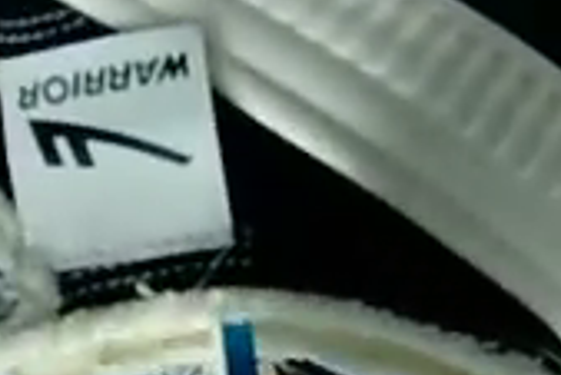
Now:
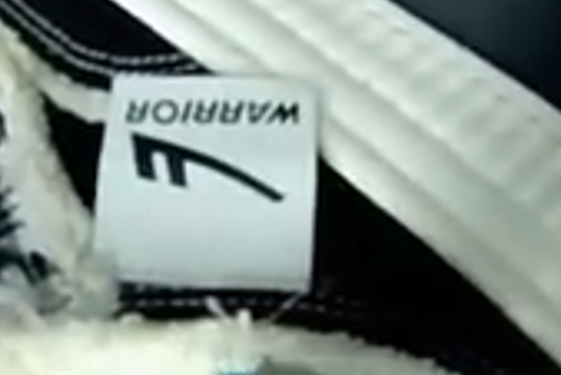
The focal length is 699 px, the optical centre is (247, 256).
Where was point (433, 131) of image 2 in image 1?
[337, 51]
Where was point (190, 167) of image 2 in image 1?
[93, 145]
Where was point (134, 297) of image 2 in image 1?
[73, 285]
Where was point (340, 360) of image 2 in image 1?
[275, 310]
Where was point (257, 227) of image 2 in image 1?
[171, 190]
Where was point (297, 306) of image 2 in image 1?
[224, 264]
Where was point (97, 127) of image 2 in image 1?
out of view
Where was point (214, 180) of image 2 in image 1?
[118, 154]
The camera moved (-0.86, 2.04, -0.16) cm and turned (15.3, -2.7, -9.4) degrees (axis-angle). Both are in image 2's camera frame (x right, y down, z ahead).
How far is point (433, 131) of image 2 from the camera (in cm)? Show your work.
Same point in image 1: (337, 51)
Lens distortion: too large to triangulate
Depth by eye ≈ 10.9 cm
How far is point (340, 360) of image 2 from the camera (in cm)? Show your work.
Same point in image 1: (275, 310)
Lens distortion: small
Without the rotation = (275, 310) rotated by (-15.3, 2.7, 9.4) degrees = (285, 513)
Parallax in y = 513 − 360 = 153 px
Pixels from centre = 513 − 256 = 257 px
Depth = (focal length × move down − pixels from centre × move ahead) ÷ parallax = (699 × 2.04 − 257 × (-0.16)) ÷ 153 = (1425.96 − (-41.12)) ÷ 153 = 1467.08 ÷ 153 = 9.6 cm
